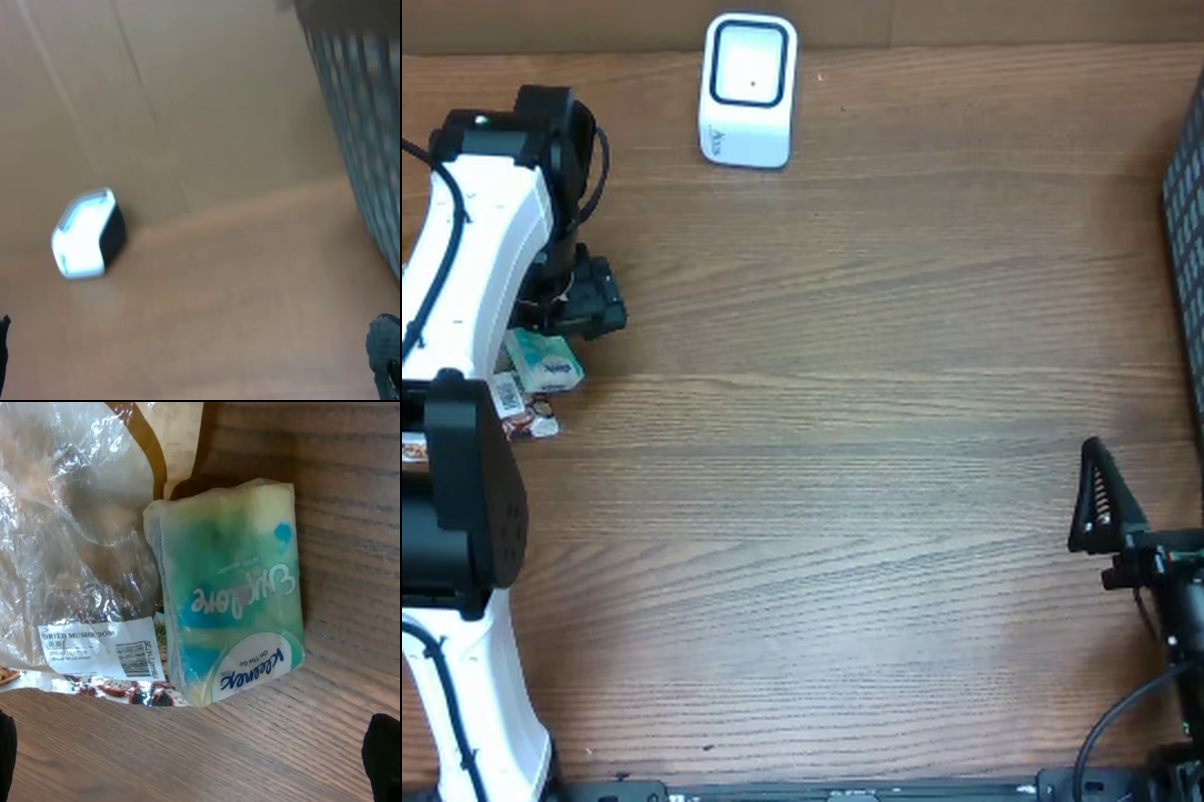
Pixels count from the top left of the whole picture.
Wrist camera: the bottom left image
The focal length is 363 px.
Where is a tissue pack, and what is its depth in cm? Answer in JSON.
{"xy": [234, 592], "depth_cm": 12.3}
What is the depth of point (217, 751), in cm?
20.2
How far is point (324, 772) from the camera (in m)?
0.185
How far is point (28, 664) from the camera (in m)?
0.160
